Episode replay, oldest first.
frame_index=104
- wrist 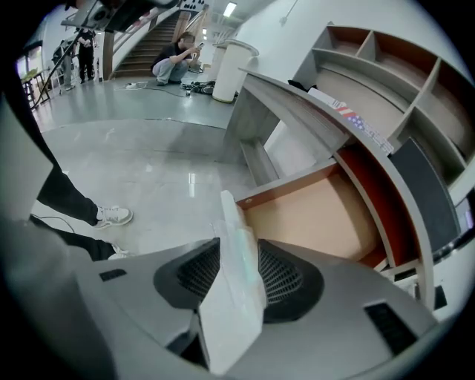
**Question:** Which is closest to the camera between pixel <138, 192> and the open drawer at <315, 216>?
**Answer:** open drawer at <315, 216>

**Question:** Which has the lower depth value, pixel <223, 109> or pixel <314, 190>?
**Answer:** pixel <314, 190>

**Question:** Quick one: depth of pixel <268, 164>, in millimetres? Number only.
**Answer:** 715

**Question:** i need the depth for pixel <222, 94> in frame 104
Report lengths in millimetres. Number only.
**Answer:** 1184

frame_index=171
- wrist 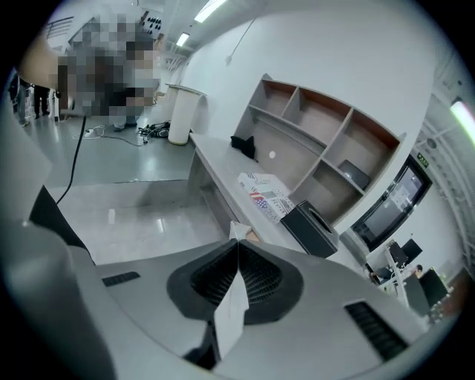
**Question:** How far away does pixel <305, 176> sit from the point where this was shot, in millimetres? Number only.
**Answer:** 500

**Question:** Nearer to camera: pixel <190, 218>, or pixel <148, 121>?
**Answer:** pixel <190, 218>

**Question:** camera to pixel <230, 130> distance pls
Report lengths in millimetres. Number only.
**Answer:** 1094

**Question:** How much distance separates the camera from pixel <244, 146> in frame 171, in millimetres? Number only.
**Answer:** 881

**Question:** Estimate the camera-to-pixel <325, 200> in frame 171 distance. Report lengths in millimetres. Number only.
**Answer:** 537

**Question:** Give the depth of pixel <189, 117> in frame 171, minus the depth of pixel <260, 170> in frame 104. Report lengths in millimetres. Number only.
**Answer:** 591

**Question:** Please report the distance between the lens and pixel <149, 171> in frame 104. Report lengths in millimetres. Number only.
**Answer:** 684

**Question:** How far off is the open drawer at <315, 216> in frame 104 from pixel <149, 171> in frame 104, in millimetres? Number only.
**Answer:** 955

